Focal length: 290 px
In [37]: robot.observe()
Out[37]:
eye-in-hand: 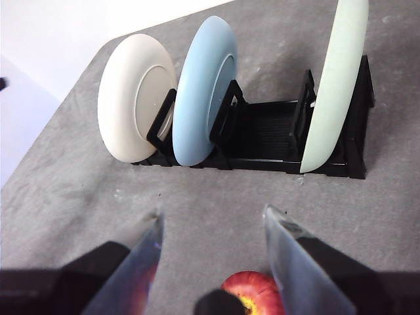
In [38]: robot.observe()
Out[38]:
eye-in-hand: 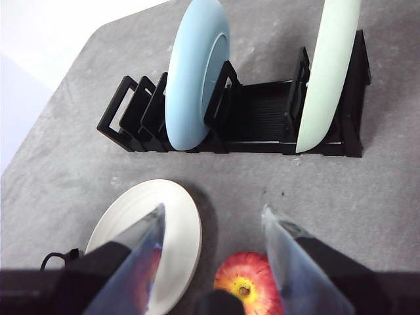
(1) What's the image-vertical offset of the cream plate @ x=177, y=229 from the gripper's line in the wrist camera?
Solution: down 168 mm
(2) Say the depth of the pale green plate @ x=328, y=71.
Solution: around 226 mm
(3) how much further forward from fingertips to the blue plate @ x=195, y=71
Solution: around 205 mm
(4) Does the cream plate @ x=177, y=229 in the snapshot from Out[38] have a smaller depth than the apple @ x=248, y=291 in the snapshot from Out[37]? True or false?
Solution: false
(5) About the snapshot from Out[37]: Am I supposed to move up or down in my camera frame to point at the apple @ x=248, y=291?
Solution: down
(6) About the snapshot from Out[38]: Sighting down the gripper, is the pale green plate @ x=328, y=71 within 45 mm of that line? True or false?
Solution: false
